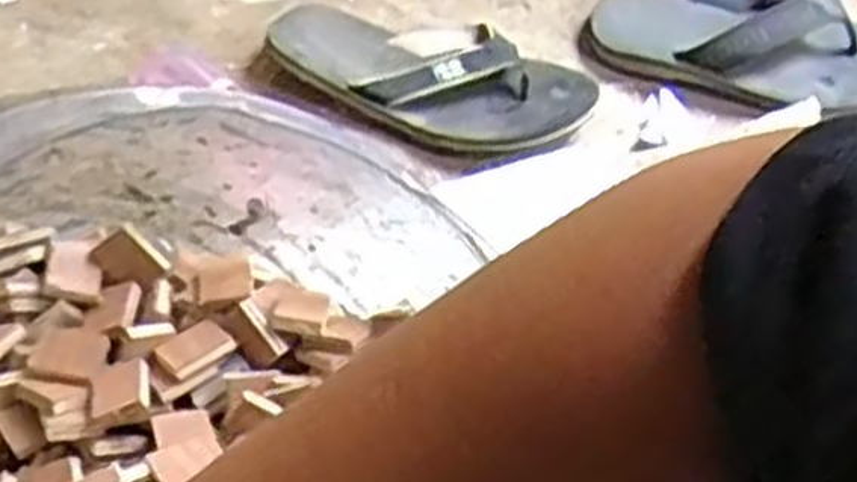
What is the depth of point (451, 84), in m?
0.90
